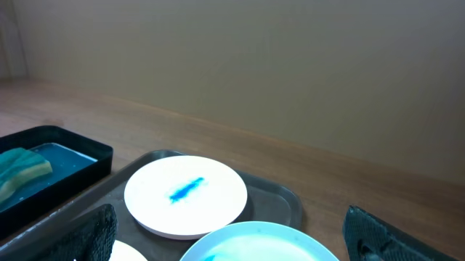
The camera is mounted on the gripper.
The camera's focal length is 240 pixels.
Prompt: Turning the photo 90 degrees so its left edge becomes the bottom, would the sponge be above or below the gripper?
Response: Below

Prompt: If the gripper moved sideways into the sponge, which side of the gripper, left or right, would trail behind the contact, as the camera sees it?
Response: Right

